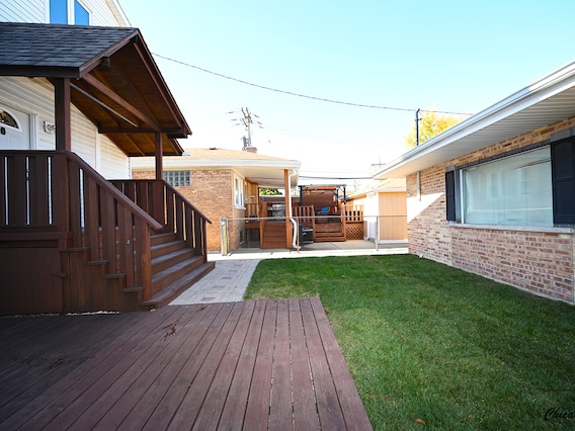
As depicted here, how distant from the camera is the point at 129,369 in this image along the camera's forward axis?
7.78ft

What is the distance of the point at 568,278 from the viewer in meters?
3.80

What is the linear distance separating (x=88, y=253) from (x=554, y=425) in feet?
15.0

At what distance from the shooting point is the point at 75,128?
6.03m

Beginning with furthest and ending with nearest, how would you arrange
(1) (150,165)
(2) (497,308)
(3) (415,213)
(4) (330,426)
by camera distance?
(1) (150,165)
(3) (415,213)
(2) (497,308)
(4) (330,426)

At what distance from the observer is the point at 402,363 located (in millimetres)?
2319

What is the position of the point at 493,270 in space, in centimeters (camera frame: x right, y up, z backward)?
(375, -100, -526)

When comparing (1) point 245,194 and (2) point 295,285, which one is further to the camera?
(1) point 245,194

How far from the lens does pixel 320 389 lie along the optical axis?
201cm

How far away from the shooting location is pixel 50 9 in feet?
19.6

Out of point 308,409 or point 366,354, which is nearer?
point 308,409

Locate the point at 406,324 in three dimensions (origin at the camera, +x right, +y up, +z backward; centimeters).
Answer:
(129, -117, -316)

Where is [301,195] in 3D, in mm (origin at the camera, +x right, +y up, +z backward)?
(729, 1012, -15303)

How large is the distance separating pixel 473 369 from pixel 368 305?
170 cm

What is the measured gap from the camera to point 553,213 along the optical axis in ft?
13.1

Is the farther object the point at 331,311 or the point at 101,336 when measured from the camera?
the point at 331,311

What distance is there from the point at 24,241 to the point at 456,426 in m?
4.61

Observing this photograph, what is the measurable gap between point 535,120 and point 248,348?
4575 mm

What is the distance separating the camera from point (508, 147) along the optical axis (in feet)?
15.7

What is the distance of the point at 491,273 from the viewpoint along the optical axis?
5314mm

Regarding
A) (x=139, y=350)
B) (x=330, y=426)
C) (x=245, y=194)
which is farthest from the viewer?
(x=245, y=194)

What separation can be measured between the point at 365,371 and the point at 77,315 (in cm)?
350

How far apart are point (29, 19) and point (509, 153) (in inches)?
336
